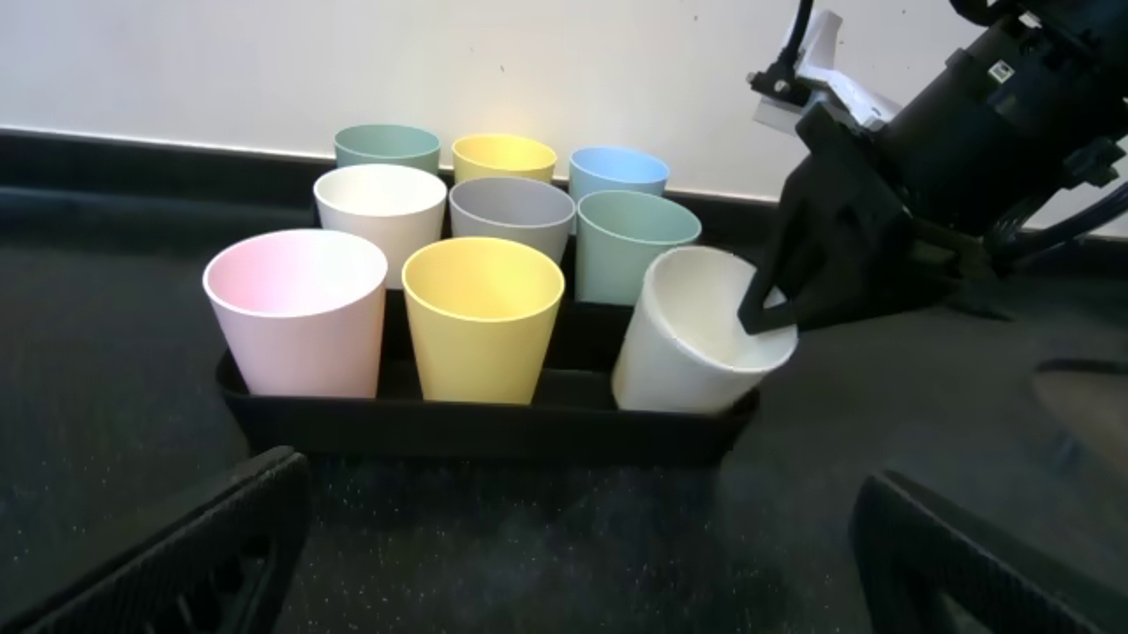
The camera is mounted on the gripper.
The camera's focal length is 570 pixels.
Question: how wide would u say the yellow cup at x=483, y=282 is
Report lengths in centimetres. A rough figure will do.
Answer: Roughly 7 cm.

